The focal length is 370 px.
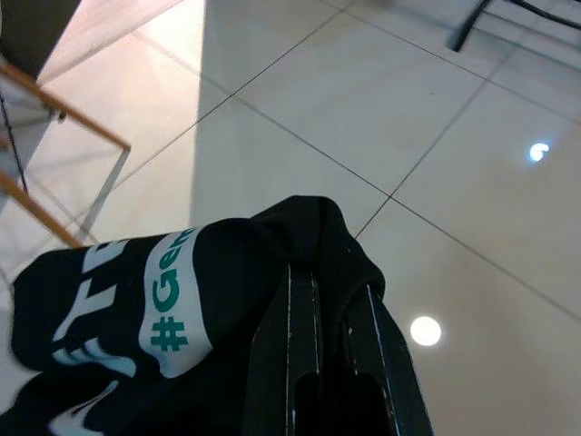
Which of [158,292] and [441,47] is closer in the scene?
[158,292]

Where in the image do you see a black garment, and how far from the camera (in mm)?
(182, 310), 120 mm

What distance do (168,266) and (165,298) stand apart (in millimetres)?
12

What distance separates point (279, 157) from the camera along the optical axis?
3.145 ft

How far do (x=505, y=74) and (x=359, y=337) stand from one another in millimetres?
1264

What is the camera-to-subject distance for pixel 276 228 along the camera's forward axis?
0.117 m

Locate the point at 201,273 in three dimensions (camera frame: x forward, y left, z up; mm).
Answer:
(114, 28, -18)

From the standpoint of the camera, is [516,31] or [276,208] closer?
[276,208]

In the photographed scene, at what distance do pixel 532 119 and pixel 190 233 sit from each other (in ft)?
3.754

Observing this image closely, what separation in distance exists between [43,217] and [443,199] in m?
0.921

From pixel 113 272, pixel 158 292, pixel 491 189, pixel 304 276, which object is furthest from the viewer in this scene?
pixel 491 189

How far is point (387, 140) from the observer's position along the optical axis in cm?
98.0

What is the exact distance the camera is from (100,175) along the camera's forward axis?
3.086 ft

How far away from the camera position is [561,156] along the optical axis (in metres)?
0.953

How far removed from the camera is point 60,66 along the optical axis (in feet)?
3.611

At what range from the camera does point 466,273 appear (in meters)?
0.824

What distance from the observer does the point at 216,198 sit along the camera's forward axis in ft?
2.985

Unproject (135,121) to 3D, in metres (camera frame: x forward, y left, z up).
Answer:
(1.015, 0.434, 0.262)
